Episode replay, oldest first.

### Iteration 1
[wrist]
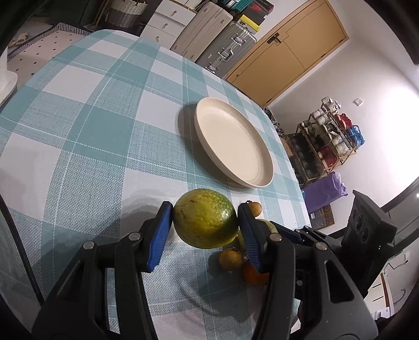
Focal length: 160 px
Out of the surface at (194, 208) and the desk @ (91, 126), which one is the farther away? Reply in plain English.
Between the surface at (194, 208) and the desk @ (91, 126), the more distant from the lens is the desk @ (91, 126).

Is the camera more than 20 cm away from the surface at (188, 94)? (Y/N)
Y.

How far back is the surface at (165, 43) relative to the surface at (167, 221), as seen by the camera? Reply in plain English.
Depth-wise, the surface at (165, 43) exceeds the surface at (167, 221) by 109.4 cm.


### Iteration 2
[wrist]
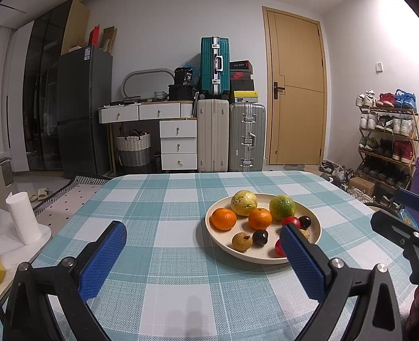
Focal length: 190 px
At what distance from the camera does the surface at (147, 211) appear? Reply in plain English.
The surface at (147, 211) sits 35.3 cm from the camera.

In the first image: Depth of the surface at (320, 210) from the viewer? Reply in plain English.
The surface at (320, 210) sits 134.7 cm from the camera.

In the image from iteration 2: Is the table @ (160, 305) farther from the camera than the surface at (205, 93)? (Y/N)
N.

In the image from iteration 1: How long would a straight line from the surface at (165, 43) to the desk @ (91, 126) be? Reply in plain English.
The desk @ (91, 126) lies at a distance from the surface at (165, 43) of about 155.9 cm.

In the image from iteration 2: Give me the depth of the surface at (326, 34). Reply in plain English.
The camera is separated from the surface at (326, 34) by 175.0 cm.

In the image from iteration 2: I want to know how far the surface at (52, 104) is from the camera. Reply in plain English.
The surface at (52, 104) appears at a camera distance of 149.2 cm.

